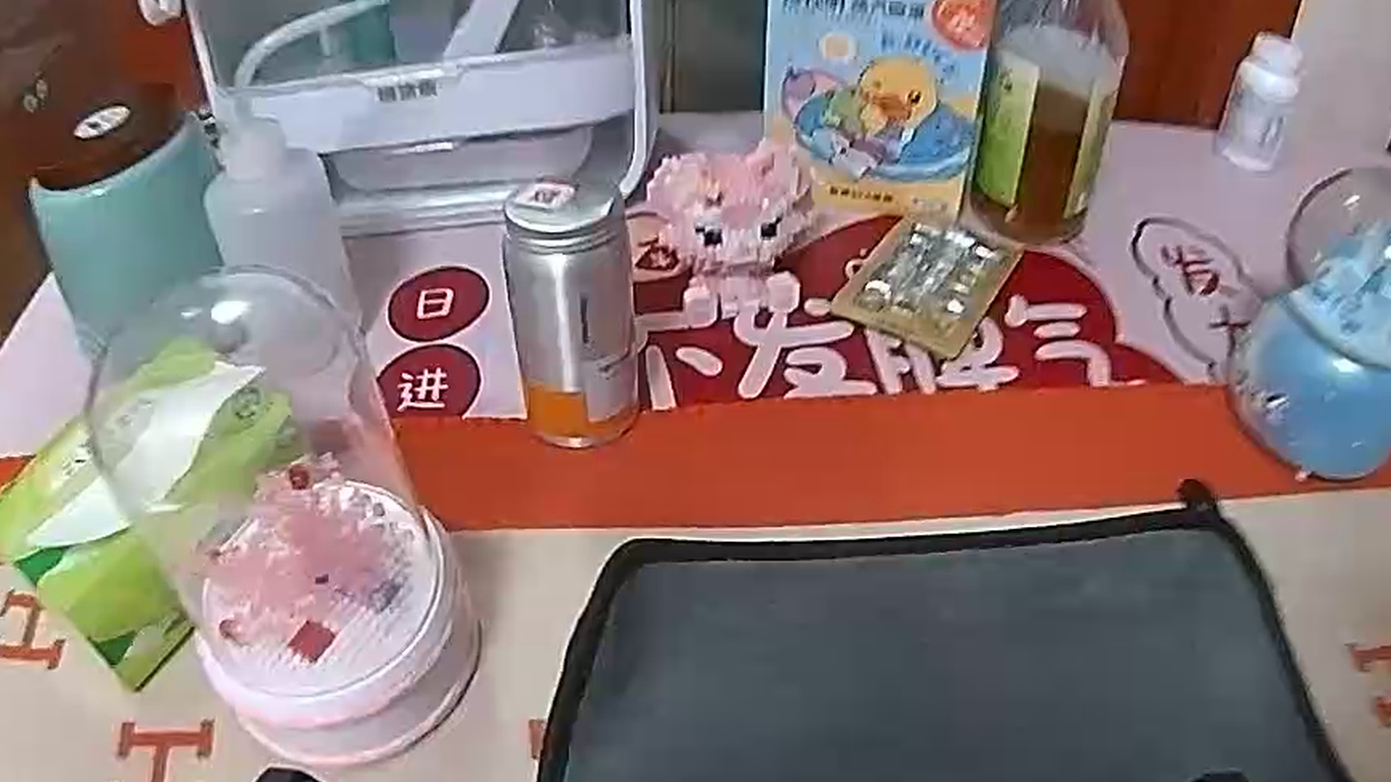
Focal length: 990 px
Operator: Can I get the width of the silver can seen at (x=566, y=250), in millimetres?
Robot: Somewhere near 51 millimetres.
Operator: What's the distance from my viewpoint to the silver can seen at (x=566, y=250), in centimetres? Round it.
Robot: The silver can seen at (x=566, y=250) sits about 37 centimetres away.
